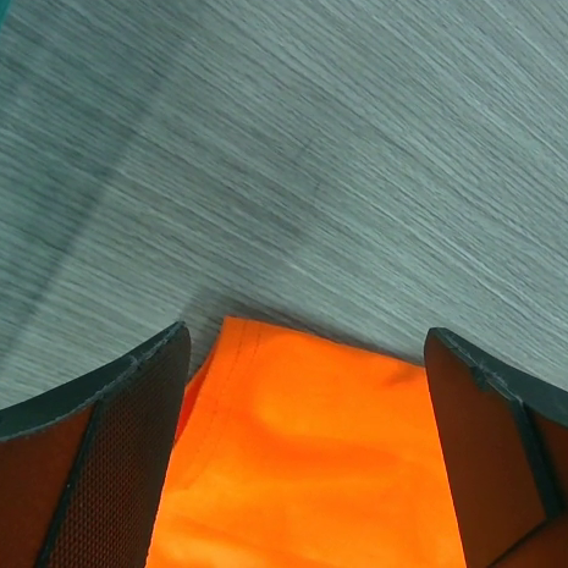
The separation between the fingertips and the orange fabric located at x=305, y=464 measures 10.0 cm.
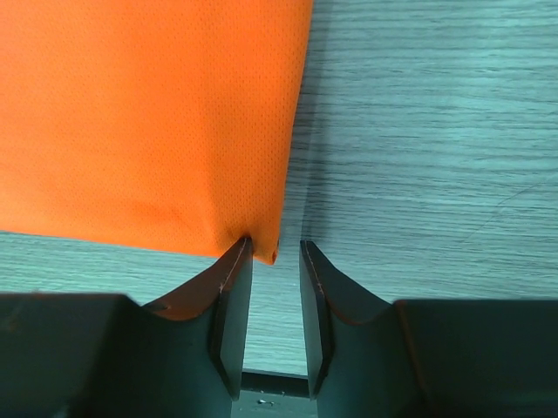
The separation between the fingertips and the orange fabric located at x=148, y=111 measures 7.6 cm.
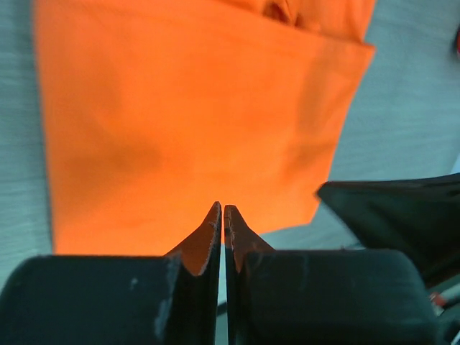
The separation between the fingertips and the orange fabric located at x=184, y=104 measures 7.2 cm.
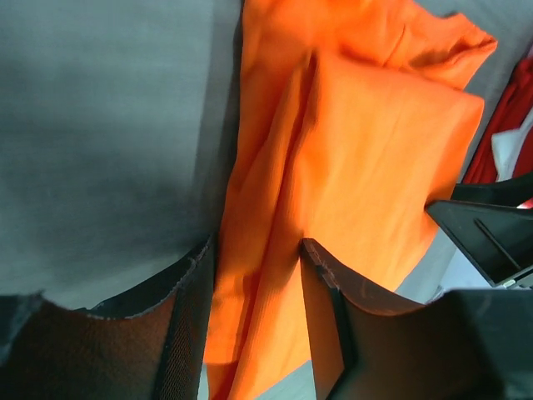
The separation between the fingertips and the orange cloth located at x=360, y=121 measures 7.6 cm.
